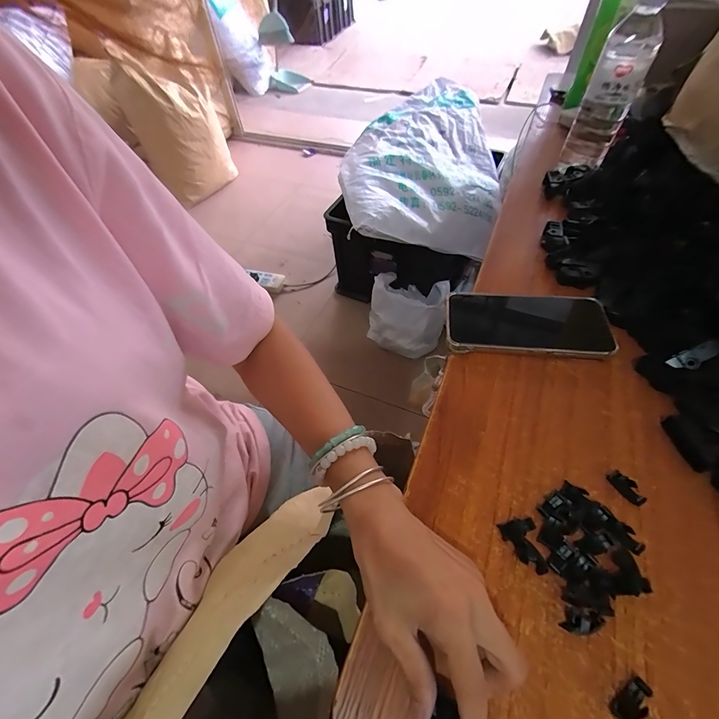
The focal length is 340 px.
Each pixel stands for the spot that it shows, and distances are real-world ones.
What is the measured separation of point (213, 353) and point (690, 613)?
38.0 centimetres

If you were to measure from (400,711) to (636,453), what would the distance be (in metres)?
0.263

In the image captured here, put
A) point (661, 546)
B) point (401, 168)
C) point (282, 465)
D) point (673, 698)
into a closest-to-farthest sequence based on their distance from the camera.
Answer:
point (673, 698) < point (661, 546) < point (282, 465) < point (401, 168)

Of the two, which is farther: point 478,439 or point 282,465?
point 282,465

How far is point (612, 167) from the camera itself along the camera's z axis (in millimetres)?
498

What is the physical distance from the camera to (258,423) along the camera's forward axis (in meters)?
0.441

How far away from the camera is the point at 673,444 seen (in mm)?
292

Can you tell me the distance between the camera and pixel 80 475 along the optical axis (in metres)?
0.145

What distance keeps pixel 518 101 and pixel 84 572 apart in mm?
2911

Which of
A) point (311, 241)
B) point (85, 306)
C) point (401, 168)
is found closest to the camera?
point (85, 306)

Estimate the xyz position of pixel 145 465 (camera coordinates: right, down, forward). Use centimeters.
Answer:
(-11.0, 5.4, 17.6)

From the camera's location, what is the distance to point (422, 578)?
0.641ft

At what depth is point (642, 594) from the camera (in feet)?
0.765

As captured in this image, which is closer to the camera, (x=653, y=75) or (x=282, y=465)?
(x=282, y=465)

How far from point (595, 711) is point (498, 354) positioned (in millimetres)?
263

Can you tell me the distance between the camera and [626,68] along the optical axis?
16.34 inches

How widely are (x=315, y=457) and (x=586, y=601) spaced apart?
208 millimetres

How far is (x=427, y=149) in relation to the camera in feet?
2.840

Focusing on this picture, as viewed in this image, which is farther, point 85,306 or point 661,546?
point 661,546

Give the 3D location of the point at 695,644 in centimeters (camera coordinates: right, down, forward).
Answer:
(21.4, 18.2, 21.9)

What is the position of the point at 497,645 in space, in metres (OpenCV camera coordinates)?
(0.076, 0.157, 0.189)

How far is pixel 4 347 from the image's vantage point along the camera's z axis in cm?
12.0
